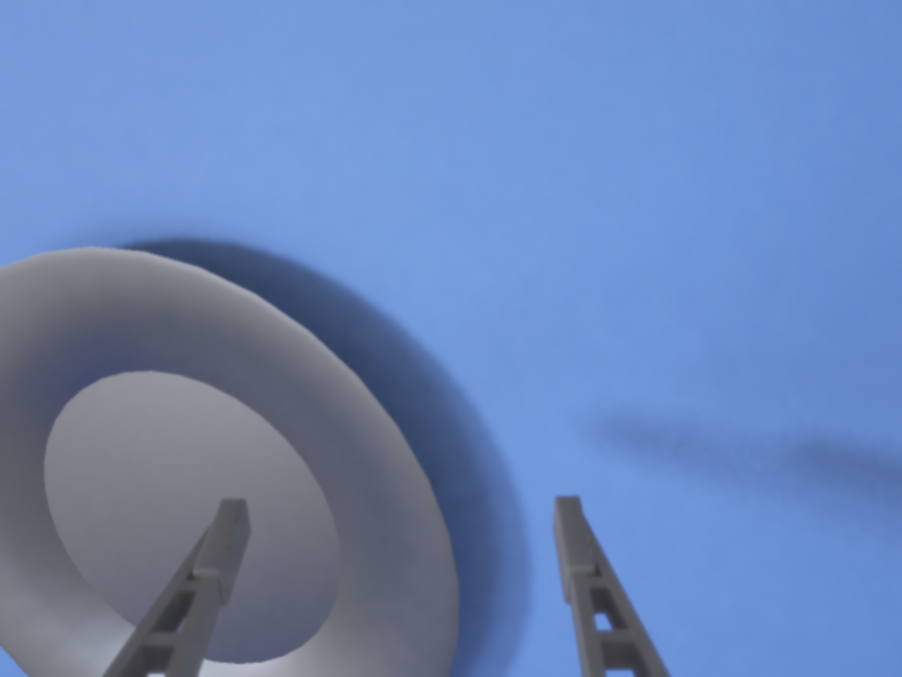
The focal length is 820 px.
Query: How far off is the point at (255,595) from the fingertips in each gripper direction in centimetres?
Result: left: 5.1 centimeters, down: 8.2 centimeters, forward: 5.9 centimeters
Query: how far forward along the tool axis is the plate near (181,430) relative to the finger tips
Report lengths in centimetres.
Result: 7.0 centimeters
Query: Does the TCP fall short of the point at (42,509) after 10 centimeters along its heading? (yes/no)
Result: no
Query: How far ahead of the fingertips, along the approach axis, is the point at (271,292) in centimetres?
Result: 7.0 centimeters
